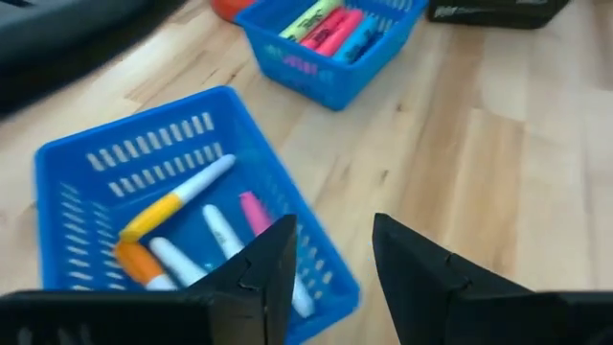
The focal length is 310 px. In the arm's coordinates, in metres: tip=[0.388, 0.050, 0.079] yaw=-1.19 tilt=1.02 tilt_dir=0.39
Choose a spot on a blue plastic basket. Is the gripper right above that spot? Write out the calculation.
Blue plastic basket: at (66, 164)
Spot straight below the gripper: (334, 262)
Gap right in the image ~ -0.146 m
Gap up in the image ~ 0.058 m
Image right, in the arm's axes = (cos(yaw), sin(yaw)) = (cos(-1.19), sin(-1.19)) = (0.372, -0.928)
Image up, in the arm's axes = (-sin(yaw), cos(yaw)) = (0.928, 0.372)
Move = gap right * image right + gap up * image up = -0.146 * (0.372, -0.928) + 0.058 * (0.928, 0.372) = (0.000, 0.157) m
New position = tip + move = (0.388, 0.050) + (0.000, 0.157) = (0.388, 0.207) m
Length of the move = sqrt(0.000**2 + 0.157**2) = 0.157 m
Lined up (within 0.02 m)? 0.157 >= 0.02, so no
